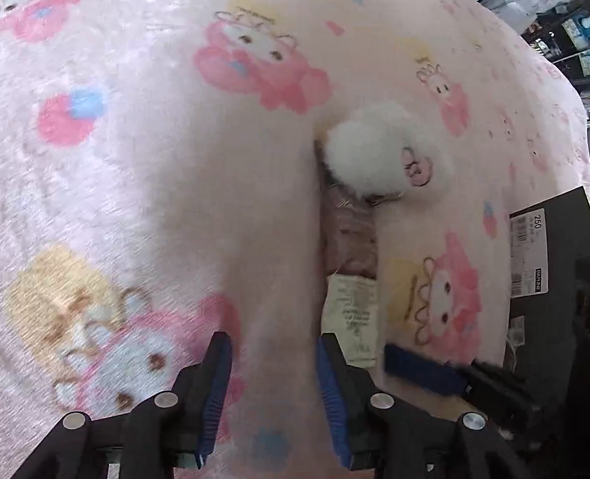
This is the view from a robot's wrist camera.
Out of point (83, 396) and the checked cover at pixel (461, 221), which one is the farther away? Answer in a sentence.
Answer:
The camera can't see the checked cover from here.
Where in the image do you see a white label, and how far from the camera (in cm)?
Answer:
(530, 254), 25 centimetres
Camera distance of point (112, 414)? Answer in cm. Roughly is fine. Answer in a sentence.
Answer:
Measured from the camera, point (112, 414) is 8 centimetres away.
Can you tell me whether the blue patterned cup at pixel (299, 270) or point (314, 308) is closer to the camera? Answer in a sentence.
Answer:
The camera can't see the blue patterned cup from here.
